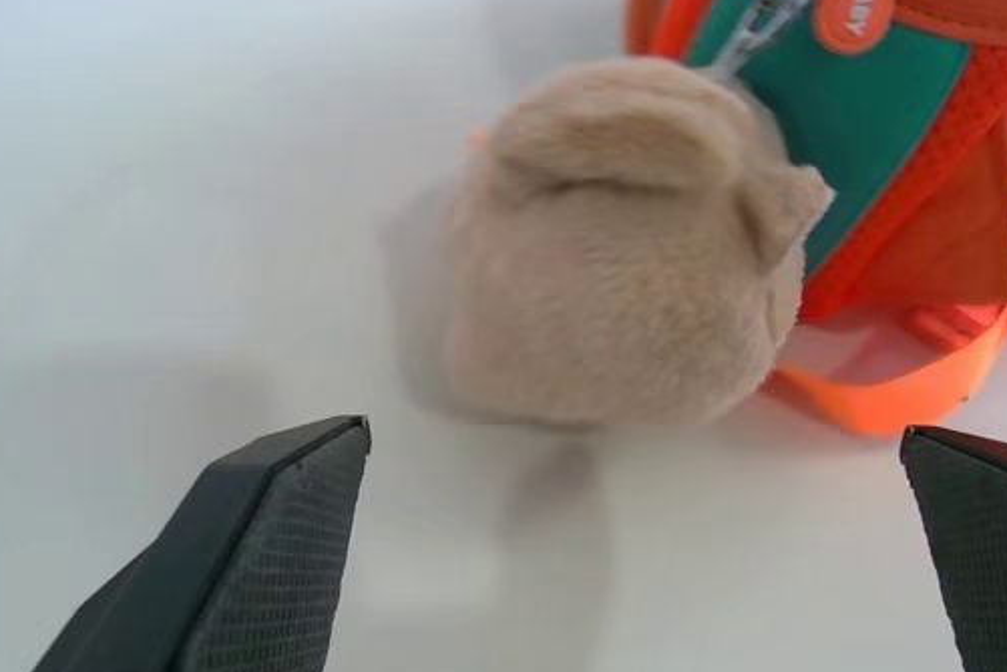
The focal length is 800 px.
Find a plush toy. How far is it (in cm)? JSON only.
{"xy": [634, 212], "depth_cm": 12.6}
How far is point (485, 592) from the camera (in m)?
0.160
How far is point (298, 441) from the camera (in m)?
0.089
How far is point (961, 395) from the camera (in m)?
0.186
